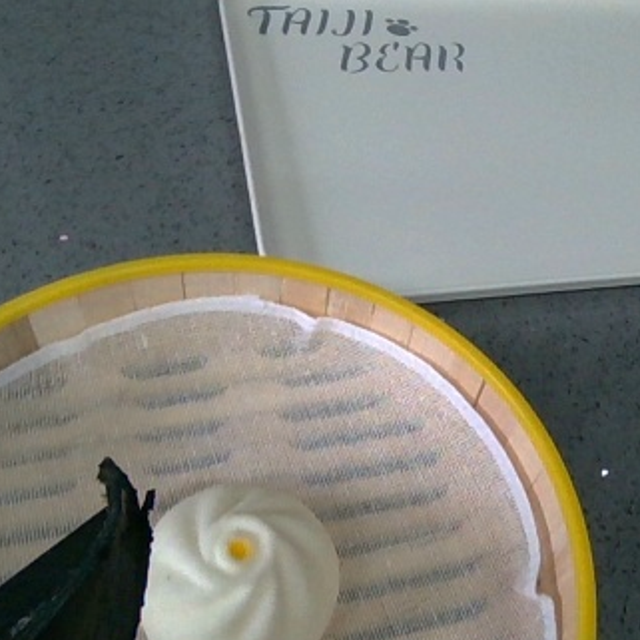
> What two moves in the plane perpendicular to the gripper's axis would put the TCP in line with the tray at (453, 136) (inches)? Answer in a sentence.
To line the gripper up with the tray at (453, 136) in its own frame, it should move 0.8 in right and 1.9 in down.
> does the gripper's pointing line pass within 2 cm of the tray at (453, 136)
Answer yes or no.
no
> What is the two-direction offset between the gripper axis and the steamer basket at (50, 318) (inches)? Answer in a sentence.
In the end effector's frame, pointing the fingers straight at the steamer basket at (50, 318) calls for a shift of 4.9 in left and 1.9 in down.
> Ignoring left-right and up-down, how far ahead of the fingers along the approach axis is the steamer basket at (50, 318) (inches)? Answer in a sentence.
To be level with the steamer basket at (50, 318), the gripper must still advance 6.1 in.
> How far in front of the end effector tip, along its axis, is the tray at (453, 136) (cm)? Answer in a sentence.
Ignoring sideways offset, the tray at (453, 136) is ahead of the fingertips along the gripper's pointing direction by 37.7 cm.
